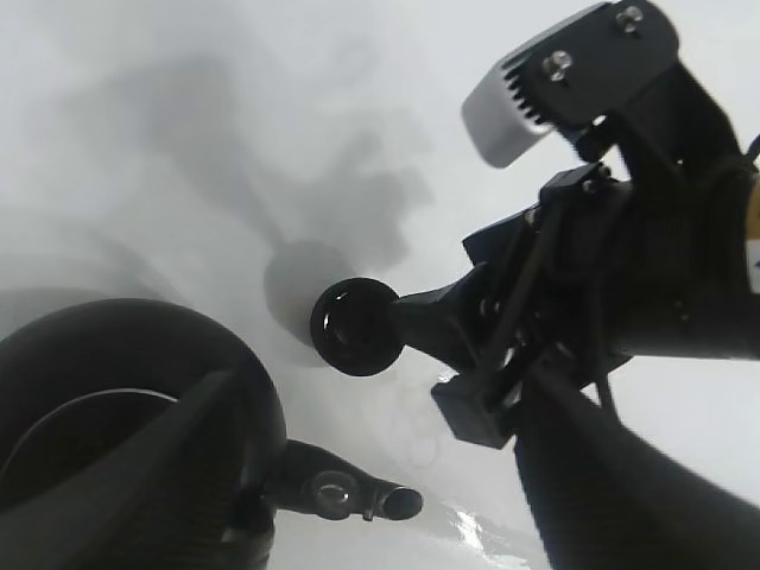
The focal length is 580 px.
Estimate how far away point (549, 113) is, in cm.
16.3
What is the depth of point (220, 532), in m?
0.106
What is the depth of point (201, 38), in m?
0.309
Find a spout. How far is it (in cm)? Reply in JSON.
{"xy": [312, 481], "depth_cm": 23.7}
